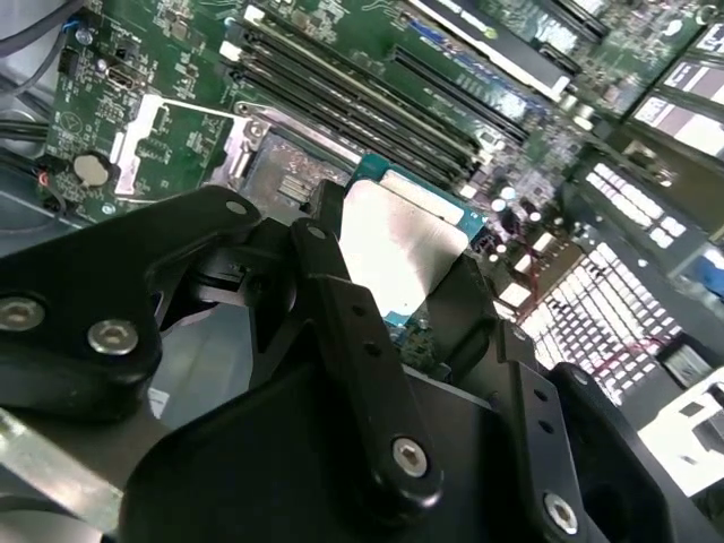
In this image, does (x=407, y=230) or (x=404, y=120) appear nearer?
(x=407, y=230)

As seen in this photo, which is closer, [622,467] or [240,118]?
[622,467]

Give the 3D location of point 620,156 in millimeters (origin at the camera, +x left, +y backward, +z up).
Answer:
(-123, -210, 53)

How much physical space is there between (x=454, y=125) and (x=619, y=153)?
87 millimetres

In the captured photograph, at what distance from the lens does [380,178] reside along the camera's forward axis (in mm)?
140

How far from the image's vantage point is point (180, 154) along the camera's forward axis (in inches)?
10.62

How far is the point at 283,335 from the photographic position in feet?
0.319

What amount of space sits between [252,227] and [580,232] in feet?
0.729

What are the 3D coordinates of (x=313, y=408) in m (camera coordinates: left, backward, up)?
(0.008, -0.074, -0.023)

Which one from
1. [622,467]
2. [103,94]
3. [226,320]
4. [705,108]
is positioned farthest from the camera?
[226,320]

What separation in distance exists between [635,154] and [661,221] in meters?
0.038

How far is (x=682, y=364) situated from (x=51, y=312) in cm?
20.0

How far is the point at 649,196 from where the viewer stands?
210 millimetres

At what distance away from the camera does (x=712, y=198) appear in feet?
0.590

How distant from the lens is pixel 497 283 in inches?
11.69

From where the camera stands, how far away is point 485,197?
0.281m

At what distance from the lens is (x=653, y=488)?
0.085 metres

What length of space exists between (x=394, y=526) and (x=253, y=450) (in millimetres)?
22

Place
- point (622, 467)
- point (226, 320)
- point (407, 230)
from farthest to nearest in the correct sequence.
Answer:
point (226, 320) > point (407, 230) > point (622, 467)

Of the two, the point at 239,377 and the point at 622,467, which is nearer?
the point at 622,467

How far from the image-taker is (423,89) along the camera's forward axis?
0.811 feet

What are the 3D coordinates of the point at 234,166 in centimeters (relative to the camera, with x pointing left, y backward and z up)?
(7.4, -26.4, 6.0)
